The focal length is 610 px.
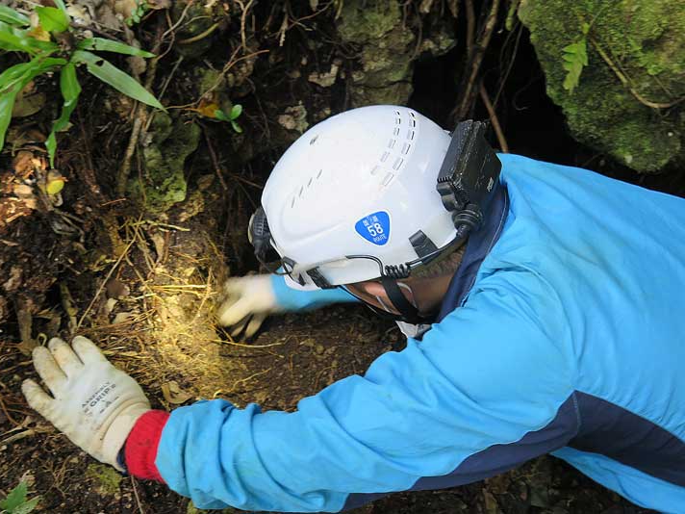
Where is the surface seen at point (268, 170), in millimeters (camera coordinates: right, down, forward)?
(-343, -401, 2814)

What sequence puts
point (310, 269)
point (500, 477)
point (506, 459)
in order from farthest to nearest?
point (500, 477) → point (310, 269) → point (506, 459)

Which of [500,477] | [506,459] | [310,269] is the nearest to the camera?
[506,459]

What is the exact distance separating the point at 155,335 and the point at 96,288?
0.91 feet

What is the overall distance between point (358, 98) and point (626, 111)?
1.09m

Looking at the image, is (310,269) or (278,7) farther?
(278,7)

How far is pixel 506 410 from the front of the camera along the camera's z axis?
1.37 meters

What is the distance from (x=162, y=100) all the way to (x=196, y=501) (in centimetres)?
141

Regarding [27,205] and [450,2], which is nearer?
[27,205]

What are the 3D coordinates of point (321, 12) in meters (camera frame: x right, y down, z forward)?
(-0.08, -0.99, 2.46)

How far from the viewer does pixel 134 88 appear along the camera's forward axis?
1943mm

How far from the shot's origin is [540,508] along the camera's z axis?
2.29 metres

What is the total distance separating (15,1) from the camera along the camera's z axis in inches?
77.9

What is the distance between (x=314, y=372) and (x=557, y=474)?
103 cm

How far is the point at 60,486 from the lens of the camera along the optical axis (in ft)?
6.23

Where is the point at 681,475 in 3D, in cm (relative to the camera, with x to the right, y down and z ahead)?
(94, 60, 169)

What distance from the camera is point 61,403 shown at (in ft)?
6.24

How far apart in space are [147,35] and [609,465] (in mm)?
2086

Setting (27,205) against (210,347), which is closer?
(27,205)

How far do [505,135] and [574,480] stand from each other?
1.68 m

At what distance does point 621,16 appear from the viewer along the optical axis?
80.8 inches

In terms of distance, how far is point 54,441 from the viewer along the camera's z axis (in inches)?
76.5

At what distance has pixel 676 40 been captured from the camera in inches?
78.5
